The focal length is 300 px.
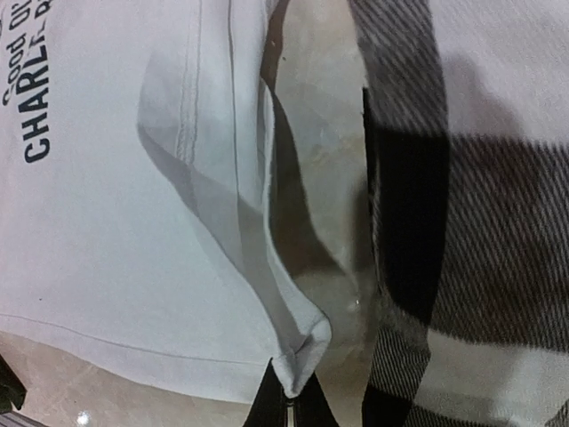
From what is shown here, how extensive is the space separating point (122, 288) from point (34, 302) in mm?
99

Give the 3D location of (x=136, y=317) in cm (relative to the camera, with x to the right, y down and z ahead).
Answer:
(-9.2, 6.4, 16.4)

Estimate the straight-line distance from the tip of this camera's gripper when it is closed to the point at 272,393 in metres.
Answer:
0.025

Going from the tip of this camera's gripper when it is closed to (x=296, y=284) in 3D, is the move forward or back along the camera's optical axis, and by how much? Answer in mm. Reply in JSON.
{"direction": "forward", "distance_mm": 54}

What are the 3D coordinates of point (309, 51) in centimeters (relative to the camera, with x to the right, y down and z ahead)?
(1.1, -7.7, 13.2)

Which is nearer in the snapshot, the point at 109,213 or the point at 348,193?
the point at 348,193

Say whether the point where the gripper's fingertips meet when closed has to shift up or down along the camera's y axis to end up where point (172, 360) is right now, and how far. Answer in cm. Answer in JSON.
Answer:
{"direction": "down", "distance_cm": 3.9}

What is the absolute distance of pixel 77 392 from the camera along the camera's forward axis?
181mm

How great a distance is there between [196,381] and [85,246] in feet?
0.361

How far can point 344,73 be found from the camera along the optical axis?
13.2 centimetres

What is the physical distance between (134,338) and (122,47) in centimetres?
18.3

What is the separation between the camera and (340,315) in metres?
0.147

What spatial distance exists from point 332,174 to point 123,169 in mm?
118

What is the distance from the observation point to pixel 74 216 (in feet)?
0.538

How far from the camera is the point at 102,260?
164 mm

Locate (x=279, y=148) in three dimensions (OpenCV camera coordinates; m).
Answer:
(-0.003, -0.030, 0.139)

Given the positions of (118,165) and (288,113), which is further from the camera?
(118,165)

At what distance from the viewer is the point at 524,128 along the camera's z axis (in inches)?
1.24

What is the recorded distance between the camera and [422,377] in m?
0.065

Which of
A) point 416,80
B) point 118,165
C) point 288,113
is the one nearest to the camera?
point 416,80

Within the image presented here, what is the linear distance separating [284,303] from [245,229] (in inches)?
1.55

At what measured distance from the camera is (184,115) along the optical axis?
0.479 feet

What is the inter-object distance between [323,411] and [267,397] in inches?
0.59

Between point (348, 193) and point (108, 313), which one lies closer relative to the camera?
point (348, 193)

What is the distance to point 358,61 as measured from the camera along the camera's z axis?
130 mm

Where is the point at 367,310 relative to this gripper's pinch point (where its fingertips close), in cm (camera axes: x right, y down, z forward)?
(4.0, -0.3, 5.2)

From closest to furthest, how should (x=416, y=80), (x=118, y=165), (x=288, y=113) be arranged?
(x=416, y=80), (x=288, y=113), (x=118, y=165)
